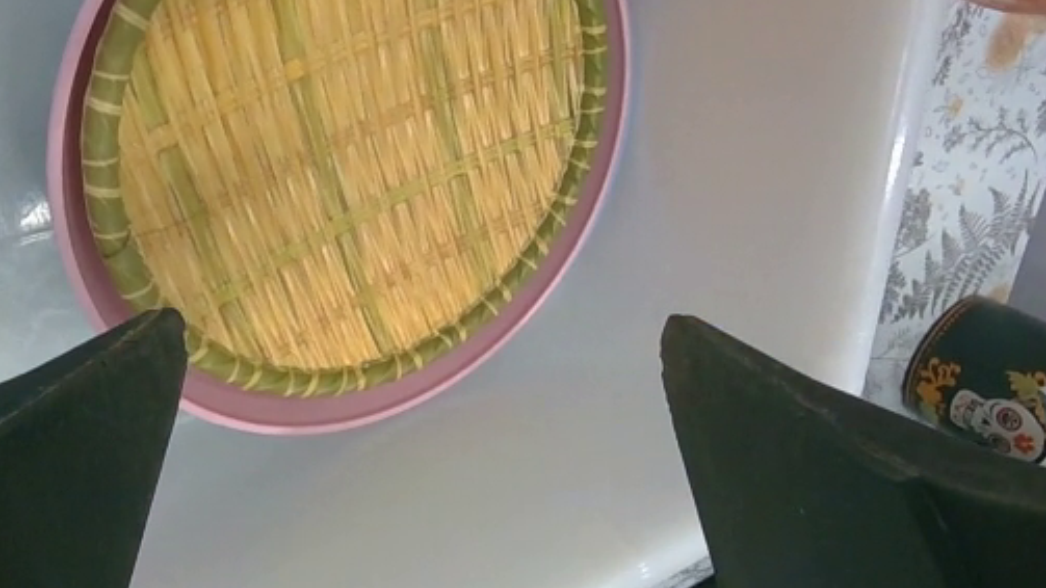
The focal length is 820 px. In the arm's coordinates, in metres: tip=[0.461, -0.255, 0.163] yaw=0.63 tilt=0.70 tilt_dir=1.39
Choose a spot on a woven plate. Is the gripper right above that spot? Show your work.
Woven plate: pixel (342, 121)
Where the gripper would land: (231, 165)
Gap right in the image ≈ 0.038 m
Gap up in the image ≈ 0.006 m
Image right, in the arm's axes = (cos(yaw), sin(yaw)) = (cos(0.63), sin(0.63)) = (0.808, 0.589)
Image up, in the arm's axes = (-sin(yaw), cos(yaw)) = (-0.589, 0.808)
Move = gap right · image right + gap up · image up = 0.038 · (0.808, 0.589) + 0.006 · (-0.589, 0.808) = (0.027, 0.027) m
Target = tip + move = (0.461, -0.255) + (0.027, 0.027) = (0.488, -0.228) m
Length of the move = √(0.027² + 0.027²) = 0.038 m
Lined up (within 0.02 m)? 0.038 ≥ 0.02, so no
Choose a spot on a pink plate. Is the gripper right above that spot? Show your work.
Pink plate: pixel (211, 399)
Where the gripper would land: (231, 165)
Gap right in the image ≈ -0.016 m
Gap up in the image ≈ -0.070 m
Image right, in the arm's axes = (cos(yaw), sin(yaw)) = (cos(0.63), sin(0.63)) = (0.808, 0.589)
Image up, in the arm's axes = (-sin(yaw), cos(yaw)) = (-0.589, 0.808)
Move = gap right · image right + gap up · image up = -0.016 · (0.808, 0.589) + (-0.070) · (-0.589, 0.808) = (0.028, -0.066) m
Target = tip + move = (0.461, -0.255) + (0.028, -0.066) = (0.489, -0.321) m
Length of the move = √(0.028² + (-0.066)²) = 0.072 m
Lined up (within 0.02 m)? 0.072 ≥ 0.02, so no
